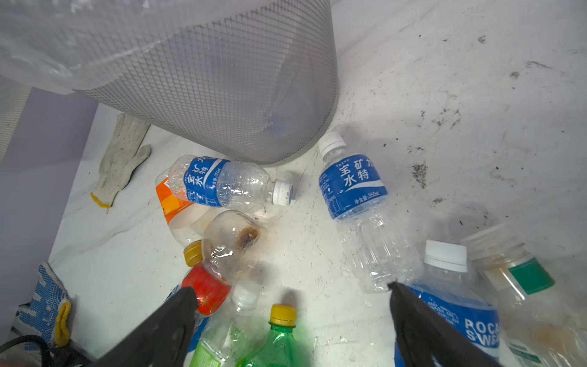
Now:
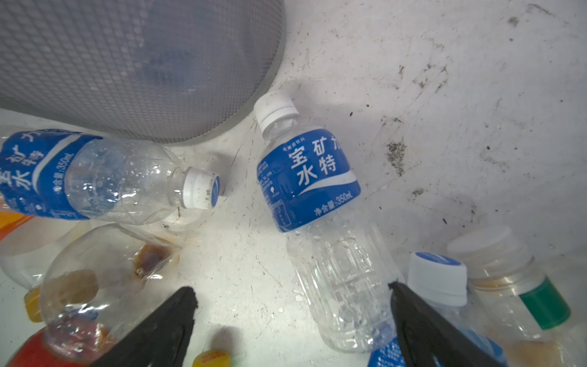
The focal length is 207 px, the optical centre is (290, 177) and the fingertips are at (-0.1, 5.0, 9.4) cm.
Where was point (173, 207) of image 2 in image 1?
[265, 204]
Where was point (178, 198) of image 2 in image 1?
[270, 197]
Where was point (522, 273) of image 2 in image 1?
[512, 254]
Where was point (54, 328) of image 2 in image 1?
[208, 260]
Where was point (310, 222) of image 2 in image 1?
[352, 208]
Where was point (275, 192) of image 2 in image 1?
[330, 191]
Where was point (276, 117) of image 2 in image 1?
[331, 148]
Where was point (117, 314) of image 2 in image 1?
[230, 268]
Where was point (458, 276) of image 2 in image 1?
[460, 252]
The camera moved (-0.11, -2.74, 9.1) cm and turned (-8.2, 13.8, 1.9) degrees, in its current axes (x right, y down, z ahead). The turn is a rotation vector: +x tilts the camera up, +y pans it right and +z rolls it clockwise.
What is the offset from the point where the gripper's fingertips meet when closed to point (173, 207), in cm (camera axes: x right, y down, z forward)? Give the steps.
Match in image 1: (265, 204)
Lens distortion: small
Corrected for the turn = (265, 204) rotated by (8.2, -13.8, -1.9) degrees = (213, 177)
Parallax in x = 213 − 173 = 40 px
Pixels from centre = 213 − 290 = -77 px
Depth = (focal length × move right − pixels from centre × move ahead) / parallax = (207 × (-0.11) − (-77) × 9.1) / 40 = (-22.77 − (-700.7)) / 40 = 677.93 / 40 = 16.9 cm
Right of the camera ≈ -9.5 cm
Down from the camera ≈ 2.3 cm
Offset = (right, down, depth) − fingertips = (-9.5, 2.3, 16.9) − (-0.1, 5.0, 9.4) = (-9.4, -2.7, 7.5) cm
If I closed now, would that point be between the fingertips? no
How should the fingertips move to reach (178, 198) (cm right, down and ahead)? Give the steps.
Match in image 1: (270, 197)
Lens distortion: small
Corrected for the turn = (270, 197) rotated by (8.2, -13.8, -1.9) degrees = (218, 169)
Parallax in x = 218 − 178 = 40 px
Pixels from centre = 218 − 290 = -72 px
Depth = (focal length × move right − pixels from centre × move ahead) / parallax = (207 × (-0.11) − (-72) × 9.1) / 40 = (-22.77 − (-655.2)) / 40 = 632.43 / 40 = 15.8 cm
Right of the camera = (x − centre x) × depth / focal length = (178 − 290) × 15.8 / 207 = -8.5 cm
Down from the camera = (y − centre y) × depth / focal length = (198 − 177) × 15.8 / 207 = 1.6 cm
Offset = (right, down, depth) − fingertips = (-8.5, 1.6, 15.8) − (-0.1, 5.0, 9.4) = (-8.4, -3.4, 6.4) cm
If I closed now, would that point be between the fingertips? no
